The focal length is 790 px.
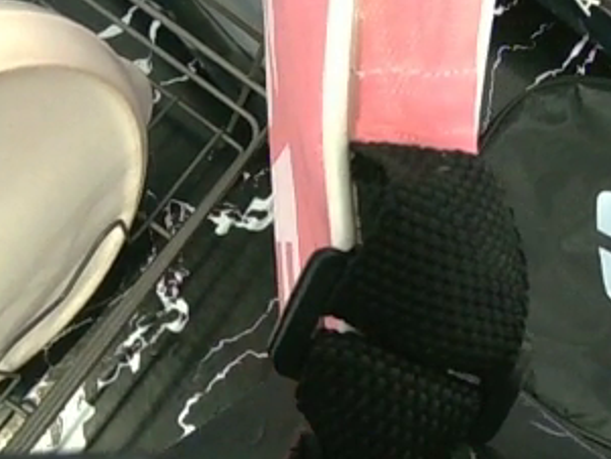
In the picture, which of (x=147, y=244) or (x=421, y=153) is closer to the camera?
(x=421, y=153)

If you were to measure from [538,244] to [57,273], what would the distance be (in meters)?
0.259

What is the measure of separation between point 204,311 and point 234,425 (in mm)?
341

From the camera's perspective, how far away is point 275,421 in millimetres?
92

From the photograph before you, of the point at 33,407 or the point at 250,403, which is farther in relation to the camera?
the point at 33,407

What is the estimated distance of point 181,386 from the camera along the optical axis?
0.419 metres

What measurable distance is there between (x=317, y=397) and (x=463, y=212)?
0.088 feet

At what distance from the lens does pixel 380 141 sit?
103mm

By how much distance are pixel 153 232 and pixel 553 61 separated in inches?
10.32

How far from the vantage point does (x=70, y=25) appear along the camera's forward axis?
0.312 metres

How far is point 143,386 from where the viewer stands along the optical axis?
0.418 m

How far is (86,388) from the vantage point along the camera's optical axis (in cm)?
41.5

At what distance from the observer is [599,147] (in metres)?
0.464

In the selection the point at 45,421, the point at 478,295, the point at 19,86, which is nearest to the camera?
the point at 478,295

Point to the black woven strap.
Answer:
(409,323)

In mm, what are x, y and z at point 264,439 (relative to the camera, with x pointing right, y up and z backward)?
(-4, -23, -86)

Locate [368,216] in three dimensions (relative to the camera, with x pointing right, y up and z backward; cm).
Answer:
(0.7, 0.2, -9.2)

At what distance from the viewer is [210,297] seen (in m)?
0.431
